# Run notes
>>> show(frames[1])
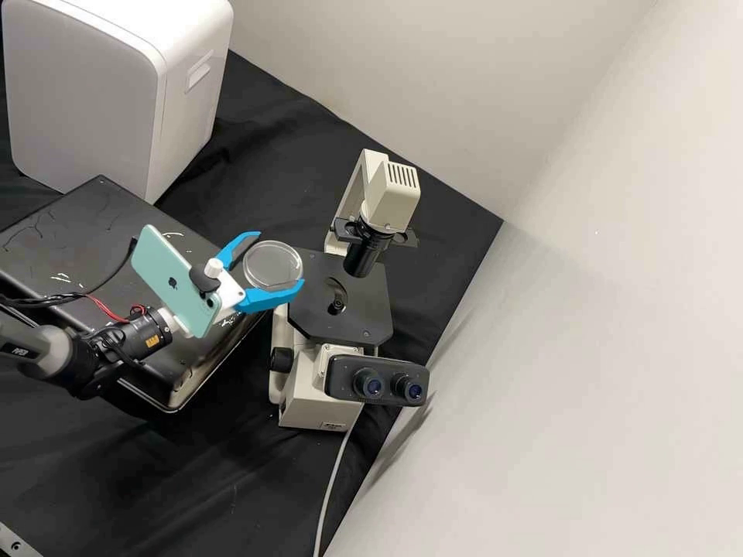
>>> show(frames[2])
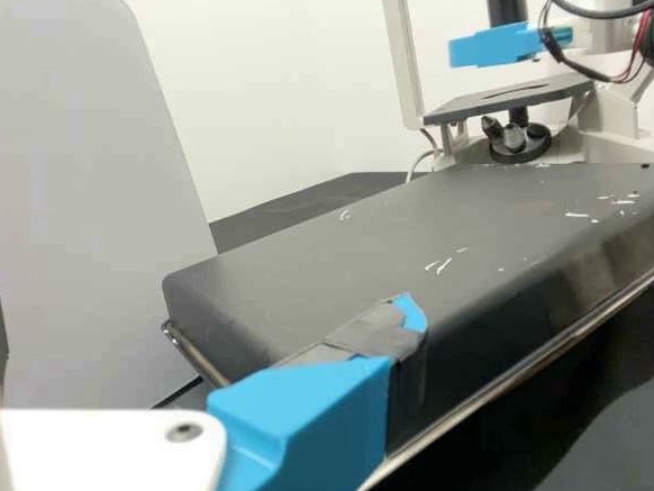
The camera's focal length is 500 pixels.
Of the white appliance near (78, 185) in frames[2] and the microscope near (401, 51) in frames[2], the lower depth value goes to the white appliance.
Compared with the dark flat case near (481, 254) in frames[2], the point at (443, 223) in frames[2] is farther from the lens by 7.7 cm.
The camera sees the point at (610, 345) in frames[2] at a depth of 37.9 cm.
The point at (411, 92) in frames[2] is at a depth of 66.8 cm.
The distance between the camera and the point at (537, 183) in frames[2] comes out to 42.9 cm.
